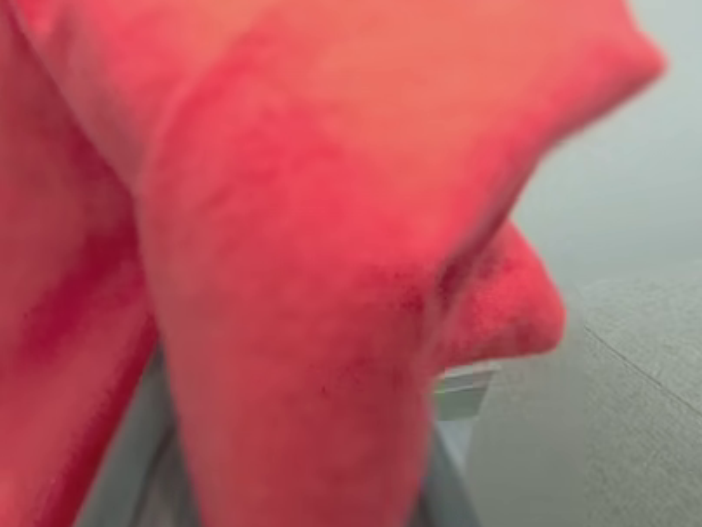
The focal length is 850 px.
what's the real distance point (x=582, y=461) to point (x=638, y=326)
Measure in cm. Roughly is fine. Answer: 11cm.
How far away from the viewer does point (x=638, y=326) sit (cm)? Roughly is fine. Answer: 63cm.
Say the depth of point (x=582, y=461). Measure in cm. Roughly is fine. Answer: 60cm.
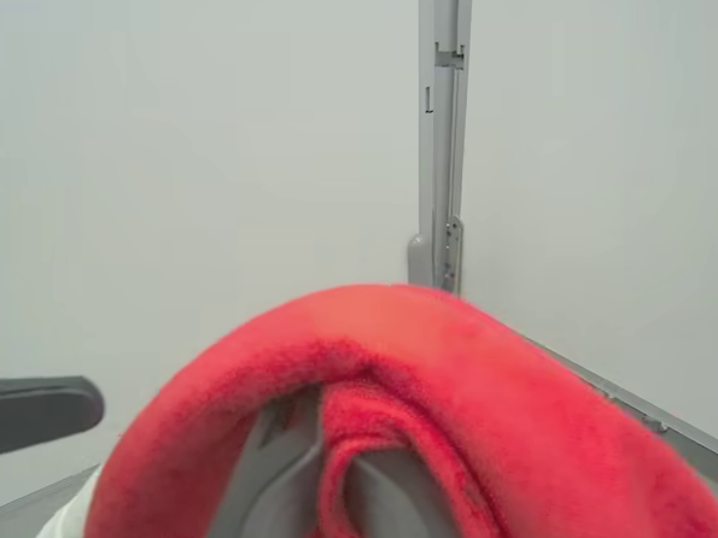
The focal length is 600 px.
what's the real distance point (x=100, y=191) to point (x=221, y=175)
Measure in cm. Roughly is fine. Answer: 14cm.
How far away from the viewer does point (x=687, y=100) sit (cm)? Roughly is fine. Answer: 73cm.
Say the depth of point (x=100, y=191). Measure in cm. Roughly is fine. Answer: 65cm.
